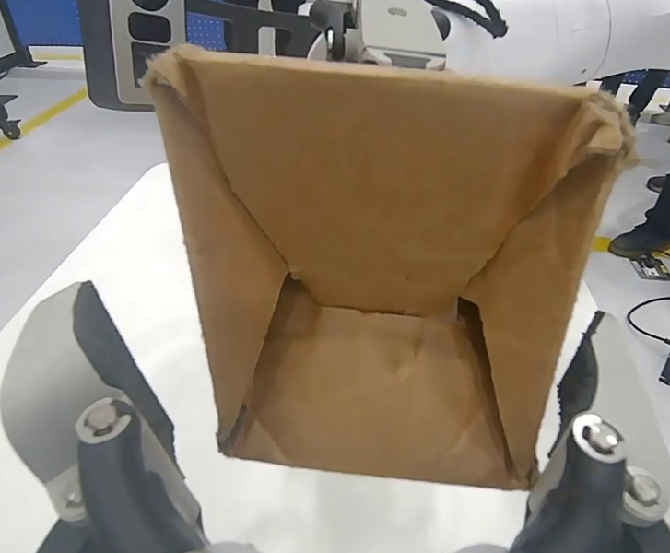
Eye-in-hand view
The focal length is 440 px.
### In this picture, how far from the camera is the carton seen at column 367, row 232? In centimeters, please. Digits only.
8.5

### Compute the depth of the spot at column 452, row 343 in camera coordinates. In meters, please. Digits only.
0.108

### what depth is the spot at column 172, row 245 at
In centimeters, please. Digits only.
52.4

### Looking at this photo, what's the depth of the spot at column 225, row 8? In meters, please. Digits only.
0.217

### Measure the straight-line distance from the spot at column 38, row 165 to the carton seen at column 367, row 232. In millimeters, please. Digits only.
2327

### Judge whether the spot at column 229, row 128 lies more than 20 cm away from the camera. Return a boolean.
false

